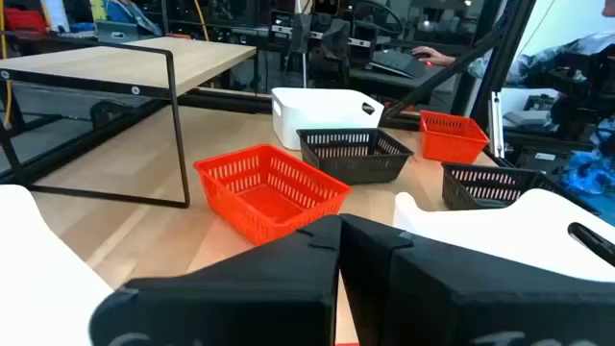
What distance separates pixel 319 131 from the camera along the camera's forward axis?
21.22 inches

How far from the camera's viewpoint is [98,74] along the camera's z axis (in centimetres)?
33.0

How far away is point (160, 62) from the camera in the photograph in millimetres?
399

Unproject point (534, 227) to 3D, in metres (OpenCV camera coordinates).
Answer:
(0.239, 0.055, 0.328)

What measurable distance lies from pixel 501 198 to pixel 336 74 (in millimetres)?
404

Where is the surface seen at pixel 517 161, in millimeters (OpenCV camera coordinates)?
(495, -34, 736)

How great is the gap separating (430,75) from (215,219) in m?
0.944

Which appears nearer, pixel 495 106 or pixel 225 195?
pixel 225 195

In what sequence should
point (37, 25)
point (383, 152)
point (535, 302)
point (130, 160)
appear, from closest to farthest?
point (535, 302)
point (130, 160)
point (383, 152)
point (37, 25)

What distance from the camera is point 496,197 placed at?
0.468 metres

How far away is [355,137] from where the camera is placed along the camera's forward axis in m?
0.561

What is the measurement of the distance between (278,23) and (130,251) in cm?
45.5

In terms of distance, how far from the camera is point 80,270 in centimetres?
22.7

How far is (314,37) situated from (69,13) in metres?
2.705

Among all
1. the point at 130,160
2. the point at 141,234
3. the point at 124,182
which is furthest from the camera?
the point at 130,160

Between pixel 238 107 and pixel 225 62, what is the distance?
286 mm

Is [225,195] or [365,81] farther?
[365,81]

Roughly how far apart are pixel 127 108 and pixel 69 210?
35.8 centimetres

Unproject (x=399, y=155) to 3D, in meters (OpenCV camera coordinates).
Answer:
(0.139, -0.033, 0.486)

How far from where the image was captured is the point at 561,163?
75.8 centimetres

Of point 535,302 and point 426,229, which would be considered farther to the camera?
point 426,229

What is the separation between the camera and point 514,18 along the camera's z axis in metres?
0.637

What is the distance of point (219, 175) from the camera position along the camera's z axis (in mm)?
400
